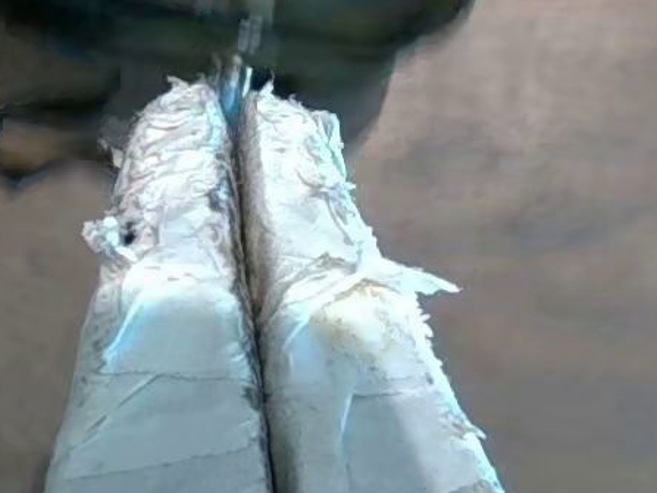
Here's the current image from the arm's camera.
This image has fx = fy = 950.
Input: How far away from the viewer does point 487,71 sit, in centimetres? Round it. Number only.
Output: 64
Input: what is distance of point 368,127 to the camera
Answer in centimetres. Round it. Number only.
Output: 63
Input: Q: distance between point 487,71 and point 525,458, in centimetres? Round it. Number only.
Output: 25
